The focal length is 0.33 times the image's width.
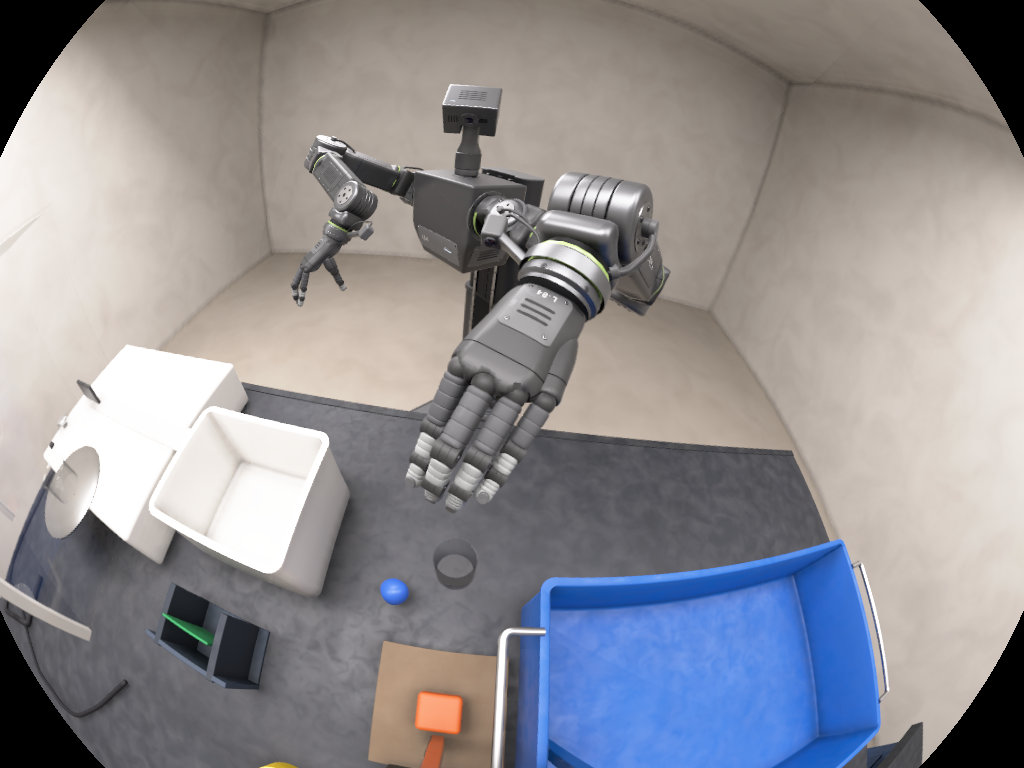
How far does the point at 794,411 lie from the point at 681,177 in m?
2.396

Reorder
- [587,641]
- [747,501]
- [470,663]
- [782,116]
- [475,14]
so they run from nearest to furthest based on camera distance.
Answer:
[470,663] → [587,641] → [747,501] → [475,14] → [782,116]

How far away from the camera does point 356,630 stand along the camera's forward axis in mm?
414

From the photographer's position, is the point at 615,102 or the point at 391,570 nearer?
the point at 391,570

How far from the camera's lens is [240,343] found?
77.43 inches

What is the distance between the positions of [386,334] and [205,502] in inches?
76.31

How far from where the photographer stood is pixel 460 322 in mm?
2502

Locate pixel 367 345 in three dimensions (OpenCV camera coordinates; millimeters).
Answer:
(-987, -263, 2152)

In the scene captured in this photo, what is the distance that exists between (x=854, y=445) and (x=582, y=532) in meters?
2.379

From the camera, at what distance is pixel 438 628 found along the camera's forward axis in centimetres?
44.9

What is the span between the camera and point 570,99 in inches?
86.42

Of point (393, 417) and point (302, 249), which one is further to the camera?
point (302, 249)

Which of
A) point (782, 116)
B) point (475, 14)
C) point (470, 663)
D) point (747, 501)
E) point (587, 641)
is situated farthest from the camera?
point (782, 116)

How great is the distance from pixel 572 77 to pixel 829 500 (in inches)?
156.13

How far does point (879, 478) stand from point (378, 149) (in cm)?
482.7

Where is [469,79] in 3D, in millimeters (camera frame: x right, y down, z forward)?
(-372, -2668, 2090)

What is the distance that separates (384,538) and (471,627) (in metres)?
0.227

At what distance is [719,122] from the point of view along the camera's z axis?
2.108 metres

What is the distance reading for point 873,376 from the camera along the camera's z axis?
1.333 meters

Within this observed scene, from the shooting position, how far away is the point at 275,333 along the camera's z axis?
2.107 m

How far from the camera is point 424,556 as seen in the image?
0.543 meters

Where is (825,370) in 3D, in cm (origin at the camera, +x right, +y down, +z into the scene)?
(241.8, -10.4, 180.5)

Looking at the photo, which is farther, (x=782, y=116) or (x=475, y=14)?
(x=782, y=116)
